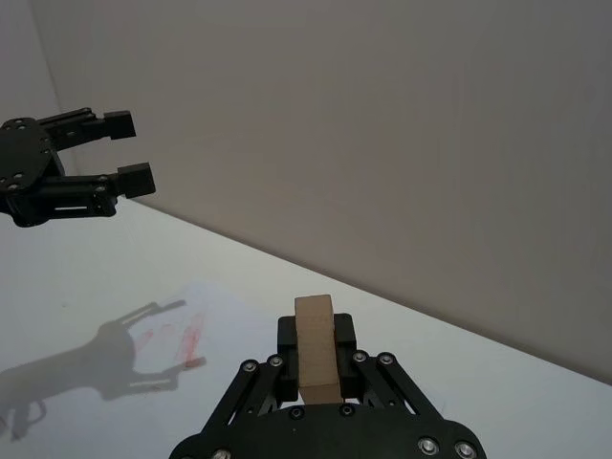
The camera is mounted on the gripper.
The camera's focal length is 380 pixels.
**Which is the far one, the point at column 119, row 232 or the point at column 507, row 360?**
That's the point at column 119, row 232.

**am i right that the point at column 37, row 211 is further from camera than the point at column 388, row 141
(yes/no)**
No.

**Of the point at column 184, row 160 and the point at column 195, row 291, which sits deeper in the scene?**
The point at column 184, row 160 is farther.

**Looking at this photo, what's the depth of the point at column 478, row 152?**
Maybe 31.3 cm.

